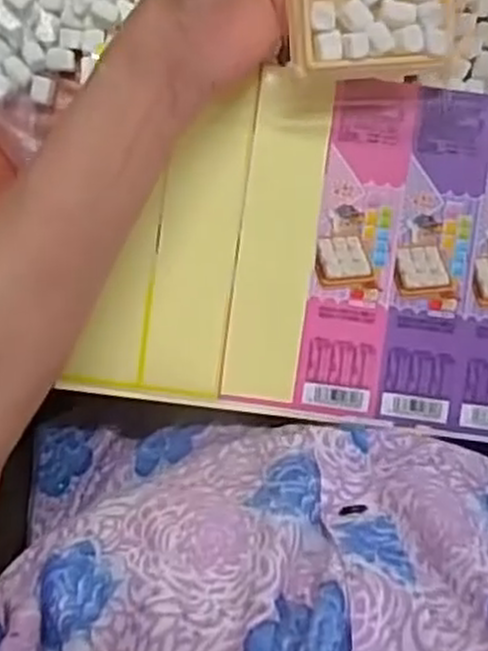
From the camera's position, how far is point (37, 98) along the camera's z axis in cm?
38.1

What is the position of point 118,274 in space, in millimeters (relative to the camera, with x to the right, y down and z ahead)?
(-63, -27, 393)

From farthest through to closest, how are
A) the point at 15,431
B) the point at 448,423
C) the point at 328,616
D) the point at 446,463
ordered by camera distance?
the point at 448,423 → the point at 446,463 → the point at 15,431 → the point at 328,616

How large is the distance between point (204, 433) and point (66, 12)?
23.9 centimetres

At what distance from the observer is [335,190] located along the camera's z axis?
38.8 centimetres

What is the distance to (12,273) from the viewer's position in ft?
1.025

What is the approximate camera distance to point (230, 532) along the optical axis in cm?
33.1

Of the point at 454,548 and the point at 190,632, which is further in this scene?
the point at 454,548

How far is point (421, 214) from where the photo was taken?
393 mm

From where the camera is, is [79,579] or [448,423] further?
[448,423]

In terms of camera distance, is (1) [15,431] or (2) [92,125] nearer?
(2) [92,125]

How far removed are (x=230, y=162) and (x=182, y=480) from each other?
0.154 meters

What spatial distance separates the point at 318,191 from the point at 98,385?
0.149 metres

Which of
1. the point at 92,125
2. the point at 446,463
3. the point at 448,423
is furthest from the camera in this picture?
the point at 448,423

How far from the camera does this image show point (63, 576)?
12.26 inches

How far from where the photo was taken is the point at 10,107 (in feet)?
1.235

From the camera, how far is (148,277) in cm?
39.3

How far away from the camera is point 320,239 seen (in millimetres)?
393

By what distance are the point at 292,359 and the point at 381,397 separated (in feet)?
0.163

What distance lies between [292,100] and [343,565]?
211mm

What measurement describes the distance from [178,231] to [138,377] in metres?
0.078

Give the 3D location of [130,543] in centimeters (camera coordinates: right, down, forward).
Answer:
(-4.4, 8.3, 32.0)

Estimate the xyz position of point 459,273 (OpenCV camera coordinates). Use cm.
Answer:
(10.9, -2.8, 40.0)
